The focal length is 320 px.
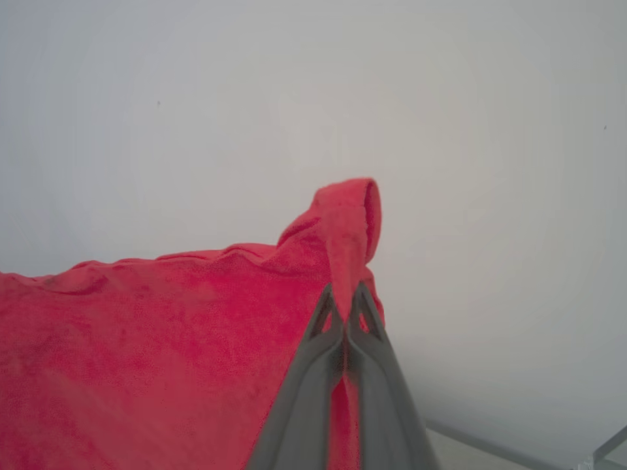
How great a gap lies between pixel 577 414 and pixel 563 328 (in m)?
0.187

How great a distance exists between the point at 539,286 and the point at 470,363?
17.4 cm

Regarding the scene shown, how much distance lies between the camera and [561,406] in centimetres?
44.6

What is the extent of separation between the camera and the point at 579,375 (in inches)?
15.89

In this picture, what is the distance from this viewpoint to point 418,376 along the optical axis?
52.7cm

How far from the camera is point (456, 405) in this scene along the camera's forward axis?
53.0cm

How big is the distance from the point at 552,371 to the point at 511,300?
0.460 ft

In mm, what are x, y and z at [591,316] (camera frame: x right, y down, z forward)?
(328, 97, 351)

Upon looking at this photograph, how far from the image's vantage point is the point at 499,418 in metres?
0.507

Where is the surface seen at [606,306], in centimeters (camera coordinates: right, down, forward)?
(33.5, 8.2, 33.7)

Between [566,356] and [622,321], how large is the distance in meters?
0.087

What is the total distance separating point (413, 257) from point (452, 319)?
11.4 cm

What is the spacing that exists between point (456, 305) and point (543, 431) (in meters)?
0.299

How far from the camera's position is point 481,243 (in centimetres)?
35.8

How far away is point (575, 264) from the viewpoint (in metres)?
0.326

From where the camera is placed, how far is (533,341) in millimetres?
403

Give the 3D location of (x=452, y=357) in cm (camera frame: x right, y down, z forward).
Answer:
(21.1, 18.6, 47.4)

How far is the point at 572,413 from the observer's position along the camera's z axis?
1.461 feet
